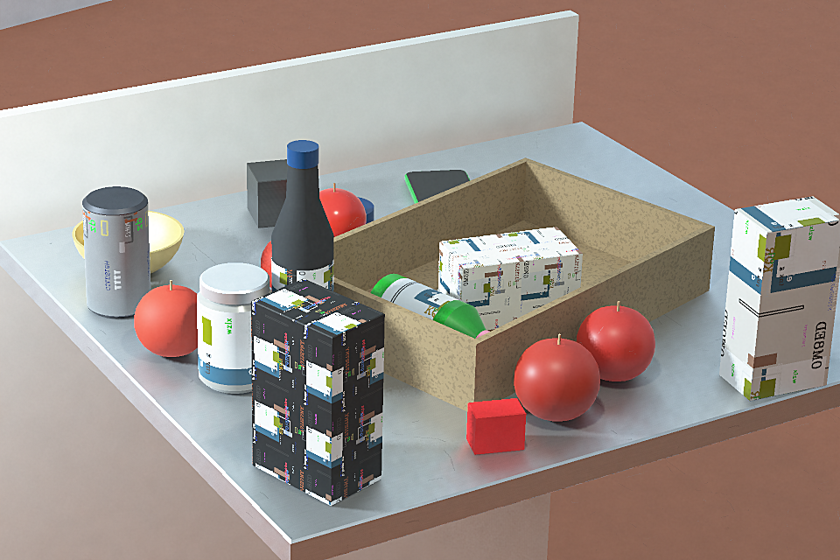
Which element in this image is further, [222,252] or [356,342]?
[222,252]

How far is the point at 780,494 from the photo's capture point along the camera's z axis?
137.11 inches

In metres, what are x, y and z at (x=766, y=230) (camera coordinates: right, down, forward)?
(0.322, -0.046, 2.051)

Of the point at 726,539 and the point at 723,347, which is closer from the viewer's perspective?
the point at 723,347

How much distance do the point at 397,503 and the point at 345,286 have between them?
0.295 metres

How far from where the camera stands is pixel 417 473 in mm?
1989

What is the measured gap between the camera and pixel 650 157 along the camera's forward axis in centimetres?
472.0

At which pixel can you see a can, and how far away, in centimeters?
(115, 250), 221.3 centimeters

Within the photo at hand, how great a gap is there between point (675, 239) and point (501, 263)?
0.777 feet

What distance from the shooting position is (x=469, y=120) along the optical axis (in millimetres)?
2728

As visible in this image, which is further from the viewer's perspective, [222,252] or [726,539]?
[726,539]

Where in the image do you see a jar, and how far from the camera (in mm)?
[227, 325], 2076 mm

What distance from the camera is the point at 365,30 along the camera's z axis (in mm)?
5411

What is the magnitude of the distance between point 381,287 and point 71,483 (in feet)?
2.050

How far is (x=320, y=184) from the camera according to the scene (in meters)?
2.575

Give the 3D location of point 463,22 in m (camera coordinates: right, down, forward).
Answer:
(0.108, -0.641, 5.482)

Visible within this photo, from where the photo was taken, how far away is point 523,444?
6.654ft

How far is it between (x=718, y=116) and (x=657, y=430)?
2.955 m

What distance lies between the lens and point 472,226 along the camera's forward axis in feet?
7.941
